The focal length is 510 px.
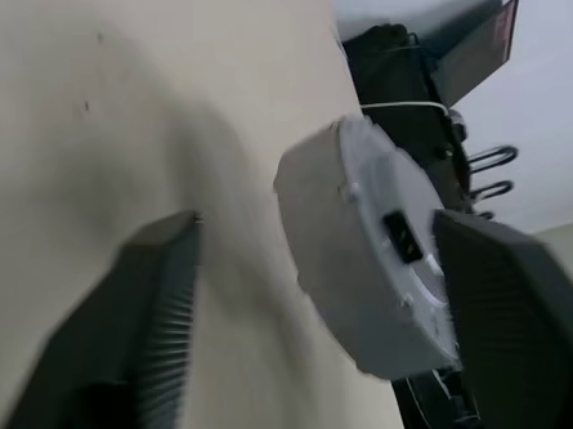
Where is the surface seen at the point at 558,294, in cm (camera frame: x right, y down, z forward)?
(3.7, 1.1, 7.0)

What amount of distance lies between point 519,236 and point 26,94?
0.12m

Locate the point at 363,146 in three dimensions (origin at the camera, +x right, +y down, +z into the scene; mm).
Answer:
(24, -22, 163)

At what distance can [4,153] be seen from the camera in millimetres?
121

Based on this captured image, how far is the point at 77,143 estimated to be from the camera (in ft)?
0.48

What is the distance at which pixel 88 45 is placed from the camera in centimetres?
16.4

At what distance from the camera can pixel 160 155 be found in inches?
7.03

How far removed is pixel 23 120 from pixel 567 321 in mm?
128

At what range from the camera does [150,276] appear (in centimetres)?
7.3

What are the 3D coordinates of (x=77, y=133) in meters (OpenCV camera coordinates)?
(-0.062, -0.024, 0.147)

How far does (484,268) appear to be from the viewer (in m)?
0.08

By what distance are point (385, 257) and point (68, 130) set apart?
0.10 metres

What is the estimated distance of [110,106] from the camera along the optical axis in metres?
0.16

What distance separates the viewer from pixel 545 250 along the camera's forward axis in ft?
0.26

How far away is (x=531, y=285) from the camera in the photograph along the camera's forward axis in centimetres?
7.0

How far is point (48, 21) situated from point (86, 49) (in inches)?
0.60
